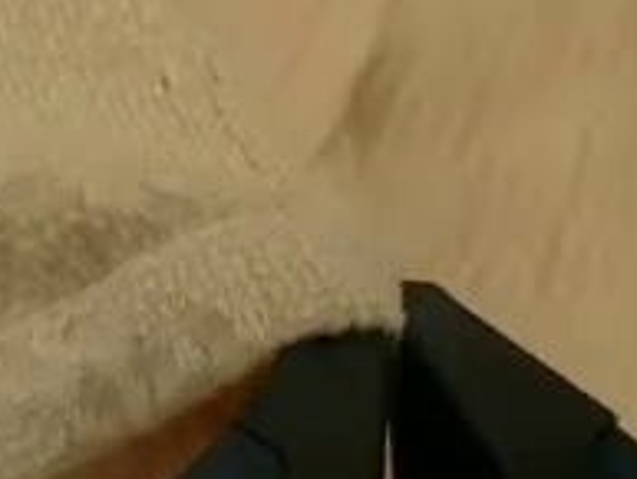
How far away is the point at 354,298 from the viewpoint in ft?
0.324

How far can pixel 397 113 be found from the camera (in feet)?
0.766

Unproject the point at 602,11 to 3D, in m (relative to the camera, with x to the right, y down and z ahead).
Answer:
(0.068, -0.055, 0.257)

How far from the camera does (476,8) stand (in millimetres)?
250

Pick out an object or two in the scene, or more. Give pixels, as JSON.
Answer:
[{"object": "cloth", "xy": [14, 341]}]

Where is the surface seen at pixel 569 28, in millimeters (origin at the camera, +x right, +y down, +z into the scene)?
(59, -50, 253)

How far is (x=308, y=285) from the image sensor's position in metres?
0.099

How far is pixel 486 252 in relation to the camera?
0.732 ft

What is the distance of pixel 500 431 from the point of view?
7.4 centimetres

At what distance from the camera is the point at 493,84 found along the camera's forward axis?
0.793 feet

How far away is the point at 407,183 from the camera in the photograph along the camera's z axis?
8.92 inches
